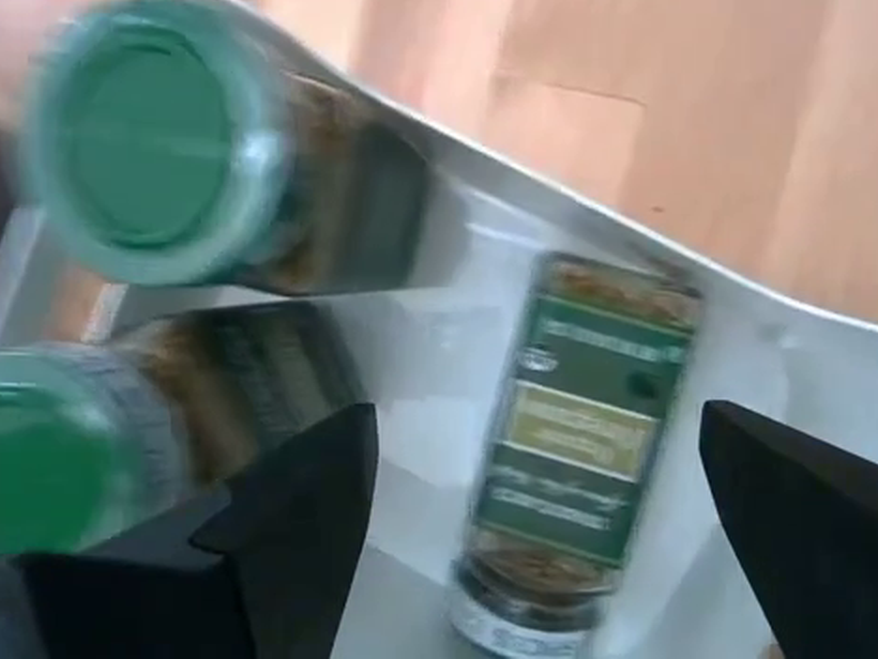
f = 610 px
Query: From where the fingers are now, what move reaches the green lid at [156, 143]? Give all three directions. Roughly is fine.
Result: The move that takes the tool tip to the green lid at [156, 143], in its own frame, is 6 centimetres left, 5 centimetres up and 1 centimetre back.
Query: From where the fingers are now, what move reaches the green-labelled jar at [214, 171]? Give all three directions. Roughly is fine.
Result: The move that takes the tool tip to the green-labelled jar at [214, 171], in its own frame, is 5 centimetres left, 5 centimetres up and 1 centimetre back.
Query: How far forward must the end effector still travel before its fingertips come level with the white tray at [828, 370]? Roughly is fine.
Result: Looking down the gripper's axis, the fingertips are behind the white tray by 7 centimetres.
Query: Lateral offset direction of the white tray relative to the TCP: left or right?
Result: In this image, the white tray sits on the gripper's right.
